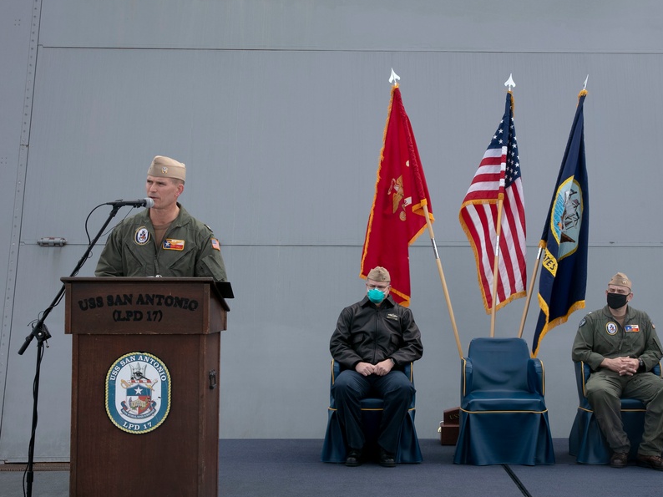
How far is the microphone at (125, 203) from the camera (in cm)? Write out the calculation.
Opposite edges: (103, 203), (153, 203)
Real size across the line of sight ≈ 20.4 cm
Apparent size = 153 − 103 = 50 px
Focal length ≈ 690 px
Distance = focal length × real size ÷ apparent size = 690 × 20.4 ÷ 50 = 281.5 cm
